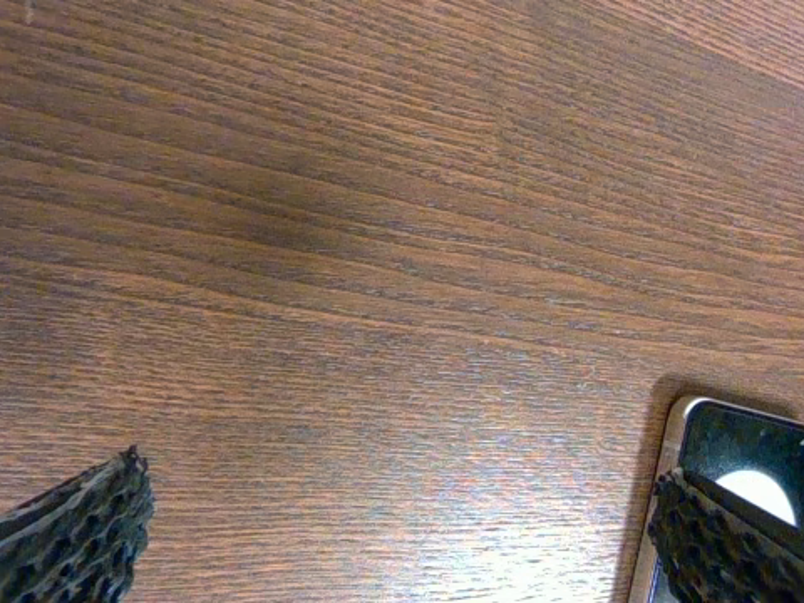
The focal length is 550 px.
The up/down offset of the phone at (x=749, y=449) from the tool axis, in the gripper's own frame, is 5.0 centimeters down.
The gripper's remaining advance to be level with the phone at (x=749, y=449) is 6.9 centimeters.
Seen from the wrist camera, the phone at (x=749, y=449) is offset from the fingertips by 11.3 centimeters to the right.
